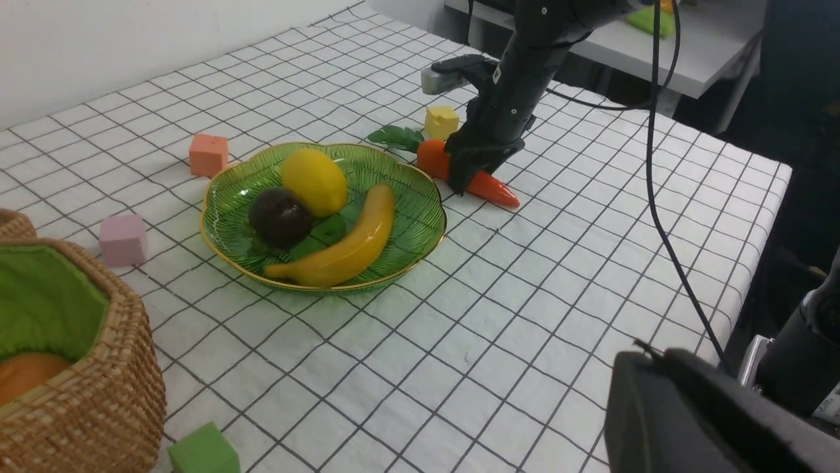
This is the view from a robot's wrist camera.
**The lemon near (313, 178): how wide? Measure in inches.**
about 2.1 in

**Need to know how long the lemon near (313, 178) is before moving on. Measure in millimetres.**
about 78 mm

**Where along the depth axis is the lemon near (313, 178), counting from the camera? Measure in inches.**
about 24.2 in

